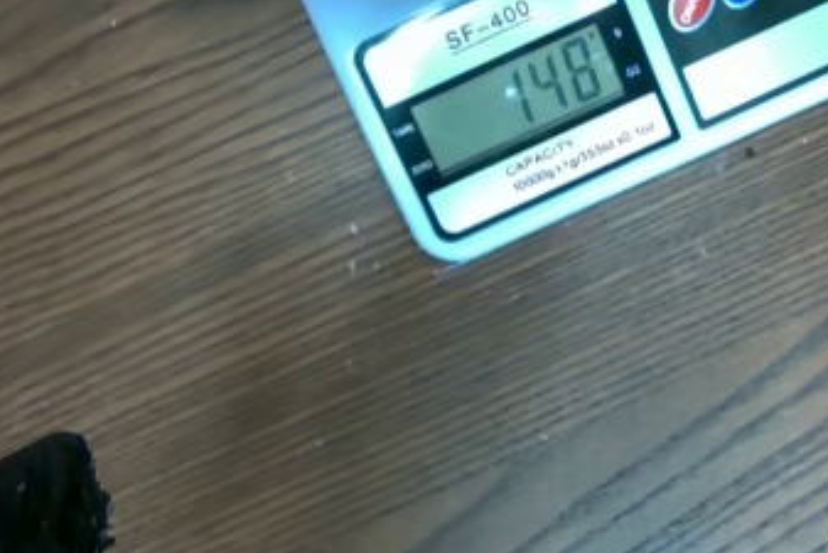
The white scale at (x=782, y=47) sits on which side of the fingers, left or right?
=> right
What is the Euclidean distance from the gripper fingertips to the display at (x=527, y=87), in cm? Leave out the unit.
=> 12.6
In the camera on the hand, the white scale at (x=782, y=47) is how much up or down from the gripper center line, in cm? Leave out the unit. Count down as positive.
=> -1.6
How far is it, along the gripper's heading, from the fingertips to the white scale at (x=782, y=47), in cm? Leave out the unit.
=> 13.2
